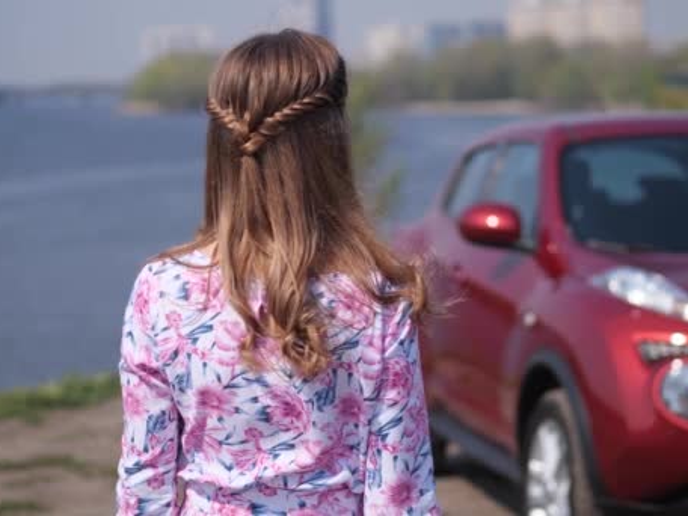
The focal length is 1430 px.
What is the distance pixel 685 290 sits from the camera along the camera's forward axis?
456cm

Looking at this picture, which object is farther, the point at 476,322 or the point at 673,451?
the point at 476,322

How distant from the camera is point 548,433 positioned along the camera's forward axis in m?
4.91

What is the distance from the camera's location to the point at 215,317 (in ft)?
6.51

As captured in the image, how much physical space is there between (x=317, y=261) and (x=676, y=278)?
113 inches

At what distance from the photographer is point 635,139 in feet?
18.4

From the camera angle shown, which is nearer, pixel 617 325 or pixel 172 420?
pixel 172 420

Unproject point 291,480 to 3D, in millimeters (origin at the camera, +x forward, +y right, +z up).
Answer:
(2007, -73, -313)

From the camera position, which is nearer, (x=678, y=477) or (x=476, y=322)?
(x=678, y=477)

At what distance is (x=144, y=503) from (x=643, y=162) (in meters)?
3.85

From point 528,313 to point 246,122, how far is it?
3321mm

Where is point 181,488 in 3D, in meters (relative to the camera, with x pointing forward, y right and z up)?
(2.10, -0.24, -0.34)

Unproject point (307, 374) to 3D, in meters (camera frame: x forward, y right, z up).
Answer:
(1.94, -0.05, -0.16)

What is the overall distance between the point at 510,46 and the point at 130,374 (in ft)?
199

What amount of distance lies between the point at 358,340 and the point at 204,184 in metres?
0.32

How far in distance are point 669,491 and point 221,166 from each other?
273 cm

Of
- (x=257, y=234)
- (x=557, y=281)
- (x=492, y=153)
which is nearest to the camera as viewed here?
(x=257, y=234)

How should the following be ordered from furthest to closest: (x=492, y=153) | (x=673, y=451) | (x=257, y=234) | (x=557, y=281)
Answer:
(x=492, y=153) > (x=557, y=281) > (x=673, y=451) > (x=257, y=234)

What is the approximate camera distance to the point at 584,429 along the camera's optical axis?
4.59 metres

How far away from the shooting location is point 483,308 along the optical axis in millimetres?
5683

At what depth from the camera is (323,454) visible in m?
2.00

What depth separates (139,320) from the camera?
2.04 metres

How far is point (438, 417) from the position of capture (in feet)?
20.5
